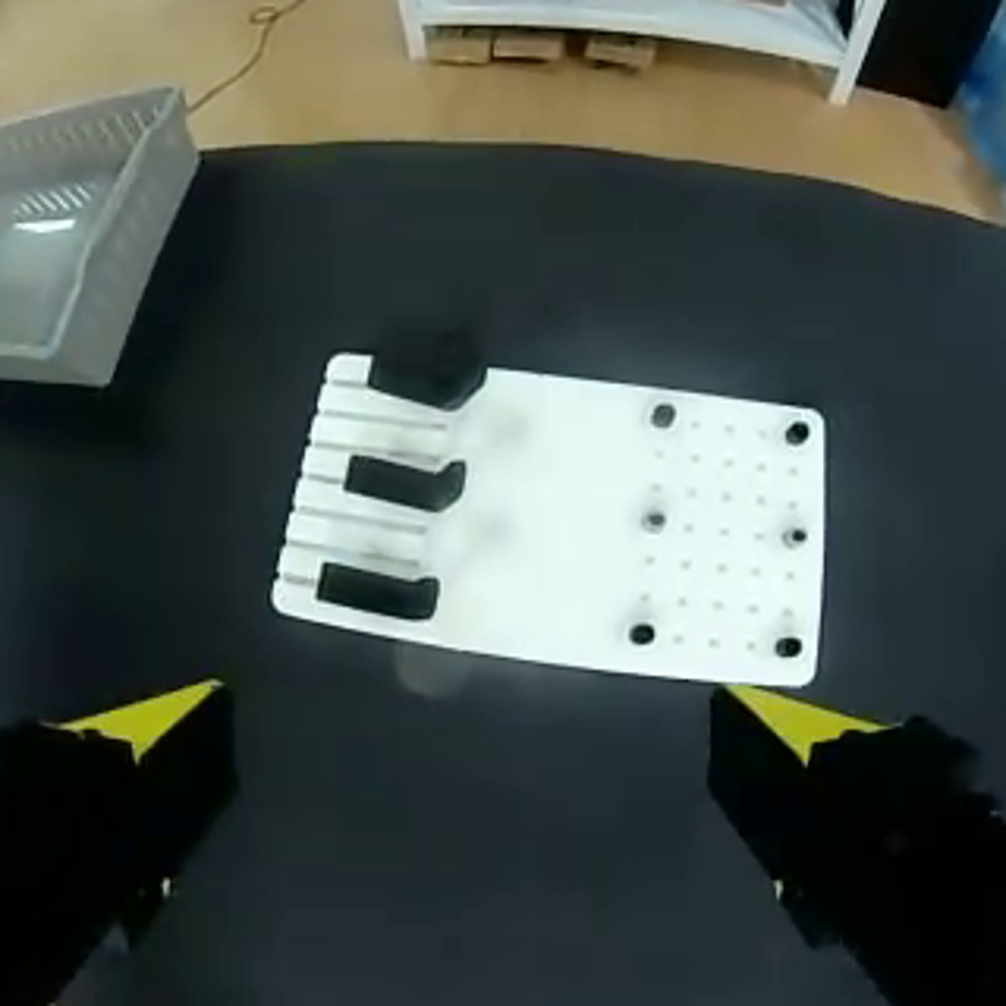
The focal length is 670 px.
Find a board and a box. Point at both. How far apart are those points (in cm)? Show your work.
Board: at (570, 595), depth: about 33.7 cm
Box: at (39, 237), depth: about 47.3 cm
Difference in the image plane: about 52.9 cm
Depth difference = 47.3 - 33.7 = 13.6 cm
Distance = sqrt(difference in the image plane^2 + depth difference^2) = sqrt(52.9^2 + 13.6^2) = 54.6 cm
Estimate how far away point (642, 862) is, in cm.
29.3
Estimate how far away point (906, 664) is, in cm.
31.1
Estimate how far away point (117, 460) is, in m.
0.39
